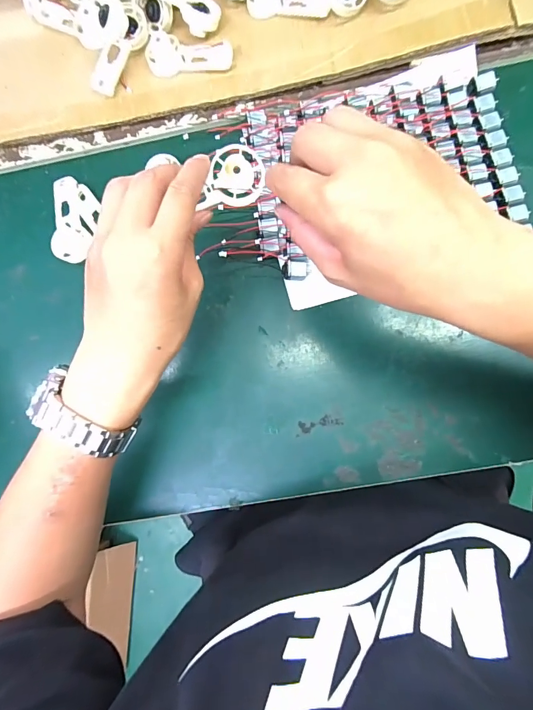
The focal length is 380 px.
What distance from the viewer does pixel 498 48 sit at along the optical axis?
0.392 m

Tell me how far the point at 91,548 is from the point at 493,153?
522 millimetres

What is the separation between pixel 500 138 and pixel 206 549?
0.578 m

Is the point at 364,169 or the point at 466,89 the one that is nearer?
the point at 364,169

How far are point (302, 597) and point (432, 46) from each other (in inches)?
19.93

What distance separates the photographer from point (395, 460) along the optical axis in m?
0.367

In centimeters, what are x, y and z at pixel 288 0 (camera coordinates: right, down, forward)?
(2.4, -38.3, 41.0)

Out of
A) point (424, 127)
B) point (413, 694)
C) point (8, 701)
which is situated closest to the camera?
point (413, 694)

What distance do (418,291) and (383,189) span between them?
0.055 meters

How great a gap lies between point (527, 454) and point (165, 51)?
1.800 feet

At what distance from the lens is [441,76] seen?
0.380 m

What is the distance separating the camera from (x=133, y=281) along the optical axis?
9.18 inches

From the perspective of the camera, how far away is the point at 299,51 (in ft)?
1.303

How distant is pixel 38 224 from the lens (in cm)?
41.9

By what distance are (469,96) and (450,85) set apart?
2.2cm

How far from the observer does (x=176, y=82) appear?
16.38 inches

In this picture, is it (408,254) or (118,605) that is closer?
(408,254)

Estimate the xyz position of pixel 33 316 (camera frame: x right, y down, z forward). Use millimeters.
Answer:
(-252, -42, 411)

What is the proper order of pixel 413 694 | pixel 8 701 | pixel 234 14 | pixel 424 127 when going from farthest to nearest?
pixel 234 14, pixel 424 127, pixel 8 701, pixel 413 694

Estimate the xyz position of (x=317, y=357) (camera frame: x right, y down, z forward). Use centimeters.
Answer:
(5.2, 0.2, 38.3)

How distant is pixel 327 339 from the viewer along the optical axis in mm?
385

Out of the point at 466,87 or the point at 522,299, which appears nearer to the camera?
the point at 522,299

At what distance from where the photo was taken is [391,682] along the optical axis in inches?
6.59
